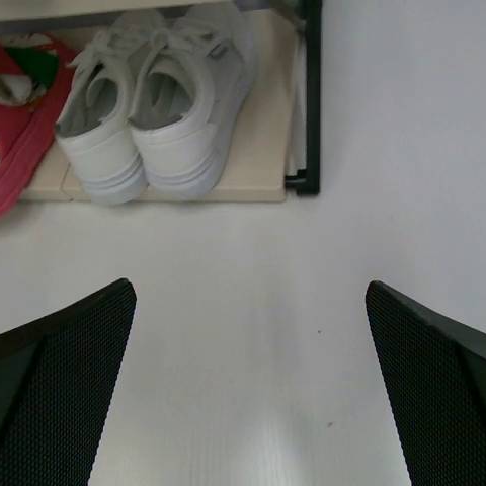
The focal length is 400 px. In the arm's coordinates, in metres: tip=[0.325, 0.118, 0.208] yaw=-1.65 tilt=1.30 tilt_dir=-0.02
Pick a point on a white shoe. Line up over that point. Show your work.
White shoe: pixel (195, 78)
Spot straight below the gripper: (299, 360)
Gap right in the image ≈ -0.067 m
Gap up in the image ≈ 0.214 m
Image right, in the arm's axes = (cos(yaw), sin(yaw)) = (cos(-1.65), sin(-1.65)) = (-0.079, -0.997)
Image up, in the arm's axes = (-sin(yaw), cos(yaw)) = (0.997, -0.079)
Move = gap right × image right + gap up × image up = -0.067 × (-0.079, -0.997) + 0.214 × (0.997, -0.079) = (0.219, 0.050) m
New position = tip + move = (0.325, 0.118) + (0.219, 0.050) = (0.544, 0.168) m
Length of the move = √(0.219² + 0.050²) = 0.225 m
Lined up before the move (within 0.02 m)? 0.225 ≥ 0.02, so no
